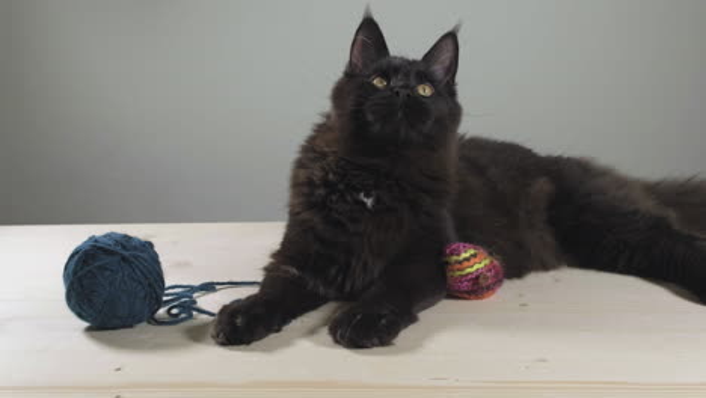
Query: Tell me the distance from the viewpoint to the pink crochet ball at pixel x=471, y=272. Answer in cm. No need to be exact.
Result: Roughly 82 centimetres.
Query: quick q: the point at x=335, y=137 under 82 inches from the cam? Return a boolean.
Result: True
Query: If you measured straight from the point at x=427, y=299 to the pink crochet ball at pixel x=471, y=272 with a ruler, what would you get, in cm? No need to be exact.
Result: I get 5 centimetres.
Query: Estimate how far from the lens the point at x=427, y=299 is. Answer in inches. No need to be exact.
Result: I'd estimate 32 inches.
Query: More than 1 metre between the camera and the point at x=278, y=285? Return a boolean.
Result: False
